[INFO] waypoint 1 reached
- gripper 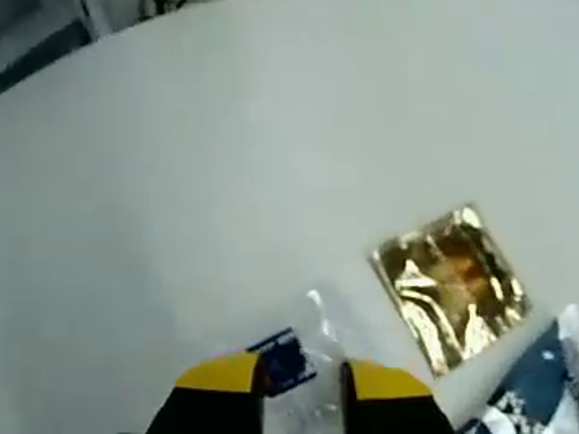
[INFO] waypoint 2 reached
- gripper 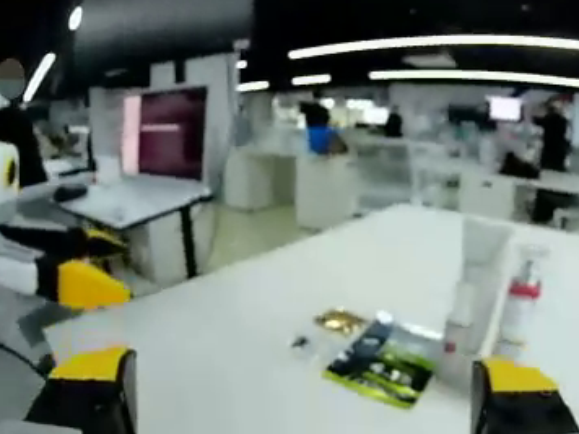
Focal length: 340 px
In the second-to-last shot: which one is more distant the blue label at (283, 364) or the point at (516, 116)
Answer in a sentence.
Looking at the blue label at (283, 364) and the point at (516, 116), the one further back is the point at (516, 116).
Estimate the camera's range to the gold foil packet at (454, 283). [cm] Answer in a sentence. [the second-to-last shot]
The gold foil packet at (454, 283) lies at roughly 13.9 cm from the camera.
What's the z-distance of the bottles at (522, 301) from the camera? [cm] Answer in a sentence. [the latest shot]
The distance from the camera to the bottles at (522, 301) is 28.0 cm.
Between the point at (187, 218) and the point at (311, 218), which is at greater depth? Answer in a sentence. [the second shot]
From the camera's viewpoint, the farther of the point at (187, 218) and the point at (311, 218) is the point at (311, 218).
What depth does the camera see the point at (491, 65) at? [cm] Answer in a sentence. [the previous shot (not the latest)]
Along the camera's viewing axis, the point at (491, 65) is 22.0 cm out.
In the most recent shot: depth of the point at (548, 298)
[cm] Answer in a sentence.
The point at (548, 298) lies at roughly 48.6 cm from the camera.
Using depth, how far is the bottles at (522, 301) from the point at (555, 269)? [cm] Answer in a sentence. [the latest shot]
From the bottles at (522, 301) to the point at (555, 269) it is 48.7 cm.
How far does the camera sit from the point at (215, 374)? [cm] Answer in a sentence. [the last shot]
The point at (215, 374) appears at a camera distance of 36.9 cm.
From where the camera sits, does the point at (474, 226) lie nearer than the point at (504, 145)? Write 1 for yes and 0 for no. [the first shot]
1
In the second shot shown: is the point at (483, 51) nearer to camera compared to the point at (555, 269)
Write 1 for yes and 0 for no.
0
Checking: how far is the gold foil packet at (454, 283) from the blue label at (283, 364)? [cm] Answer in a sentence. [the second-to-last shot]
The segment joining the gold foil packet at (454, 283) and the blue label at (283, 364) has a length of 8.1 cm.
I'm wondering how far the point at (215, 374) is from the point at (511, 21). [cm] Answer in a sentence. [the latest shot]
distance from the point at (511, 21) to the point at (215, 374) is roughly 496.0 cm
